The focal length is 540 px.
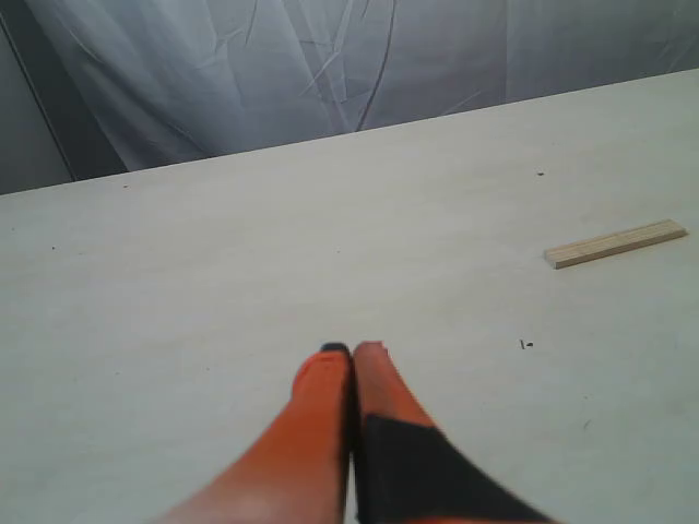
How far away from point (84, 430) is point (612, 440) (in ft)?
1.020

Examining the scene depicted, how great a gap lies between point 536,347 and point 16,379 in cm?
36.1

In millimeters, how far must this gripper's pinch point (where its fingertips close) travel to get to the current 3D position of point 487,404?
225

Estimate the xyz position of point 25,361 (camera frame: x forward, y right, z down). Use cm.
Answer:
(40.1, -23.7, 9.2)

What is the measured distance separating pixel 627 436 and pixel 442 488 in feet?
0.904

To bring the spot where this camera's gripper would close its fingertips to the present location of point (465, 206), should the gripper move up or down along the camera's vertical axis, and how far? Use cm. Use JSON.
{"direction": "up", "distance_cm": 6.1}

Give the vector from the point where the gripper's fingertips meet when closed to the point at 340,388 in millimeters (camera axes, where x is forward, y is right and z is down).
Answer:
(-26, -3, -6)

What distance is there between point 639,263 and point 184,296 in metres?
0.356

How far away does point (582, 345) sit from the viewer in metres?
0.347

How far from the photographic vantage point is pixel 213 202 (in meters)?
0.572

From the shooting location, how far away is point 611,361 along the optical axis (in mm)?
334

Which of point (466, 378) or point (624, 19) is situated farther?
point (624, 19)

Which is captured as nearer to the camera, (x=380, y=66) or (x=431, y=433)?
(x=431, y=433)

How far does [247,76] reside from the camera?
776 mm

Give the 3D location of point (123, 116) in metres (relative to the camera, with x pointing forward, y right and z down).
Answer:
(0.871, -0.359, -0.195)

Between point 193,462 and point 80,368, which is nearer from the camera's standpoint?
point 193,462

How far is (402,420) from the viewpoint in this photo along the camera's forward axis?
0.274ft

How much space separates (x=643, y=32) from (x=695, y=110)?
251 millimetres

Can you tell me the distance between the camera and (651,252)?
1.366 ft

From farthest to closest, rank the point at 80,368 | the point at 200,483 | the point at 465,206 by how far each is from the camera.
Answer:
the point at 465,206
the point at 80,368
the point at 200,483

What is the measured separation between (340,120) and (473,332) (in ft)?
1.709

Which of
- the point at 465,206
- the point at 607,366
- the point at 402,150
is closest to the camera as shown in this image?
the point at 607,366

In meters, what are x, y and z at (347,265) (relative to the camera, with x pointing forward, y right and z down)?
(0.449, 0.000, 0.023)

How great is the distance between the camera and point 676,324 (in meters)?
0.353

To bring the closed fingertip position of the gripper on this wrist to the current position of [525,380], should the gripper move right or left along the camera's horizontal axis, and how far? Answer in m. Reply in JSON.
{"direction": "right", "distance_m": 0.107}

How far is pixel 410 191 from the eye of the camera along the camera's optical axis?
1.771 feet

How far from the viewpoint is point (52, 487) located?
310mm
